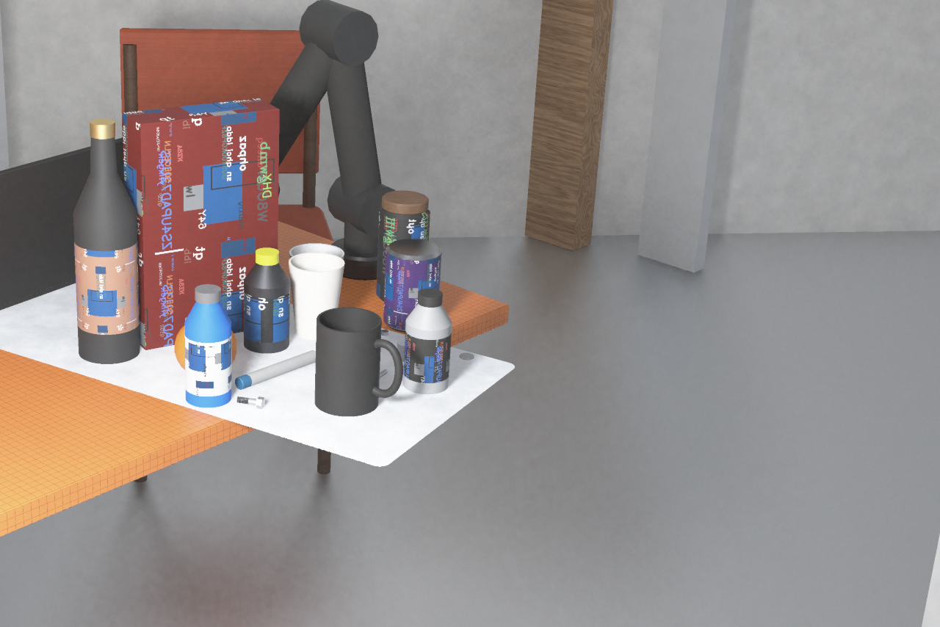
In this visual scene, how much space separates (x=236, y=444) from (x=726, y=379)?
123.4 cm

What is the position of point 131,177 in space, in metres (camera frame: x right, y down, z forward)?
(-0.419, -0.168, 1.961)

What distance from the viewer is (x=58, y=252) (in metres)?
2.15

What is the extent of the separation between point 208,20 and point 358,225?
226.9cm

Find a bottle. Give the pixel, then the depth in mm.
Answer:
(106, 258), 1923 mm

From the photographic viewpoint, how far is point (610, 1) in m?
4.46

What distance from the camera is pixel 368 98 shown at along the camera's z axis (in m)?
2.21

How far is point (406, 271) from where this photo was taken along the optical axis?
6.845ft

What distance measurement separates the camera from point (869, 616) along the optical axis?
2.96m

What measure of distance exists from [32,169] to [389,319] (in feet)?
1.64

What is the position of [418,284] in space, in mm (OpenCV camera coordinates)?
(-67, -38, 2094)

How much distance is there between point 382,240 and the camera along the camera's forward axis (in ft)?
7.16

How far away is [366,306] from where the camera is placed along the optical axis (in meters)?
2.20

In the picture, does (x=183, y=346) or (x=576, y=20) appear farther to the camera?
(x=576, y=20)

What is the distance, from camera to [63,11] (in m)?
4.26

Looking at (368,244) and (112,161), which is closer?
(112,161)

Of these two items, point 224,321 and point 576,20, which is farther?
point 576,20

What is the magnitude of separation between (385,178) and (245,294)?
263.7cm
